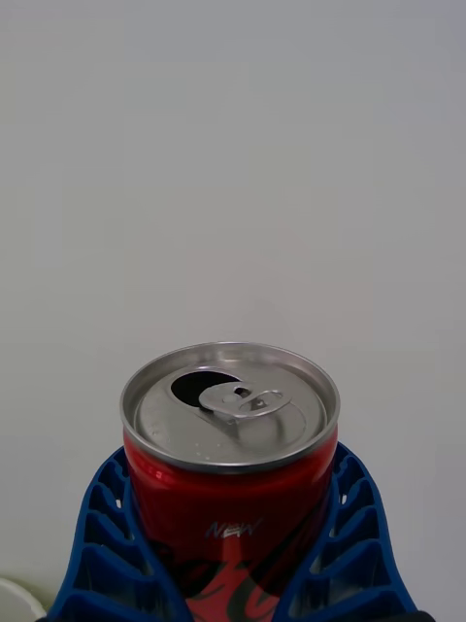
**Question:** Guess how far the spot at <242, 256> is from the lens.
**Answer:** 223 mm

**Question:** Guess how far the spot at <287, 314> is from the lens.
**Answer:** 229 mm

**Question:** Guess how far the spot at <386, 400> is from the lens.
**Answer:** 239 mm

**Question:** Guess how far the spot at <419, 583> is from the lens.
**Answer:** 276 mm

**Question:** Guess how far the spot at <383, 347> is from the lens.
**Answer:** 230 mm

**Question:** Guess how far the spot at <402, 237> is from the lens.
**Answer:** 213 mm

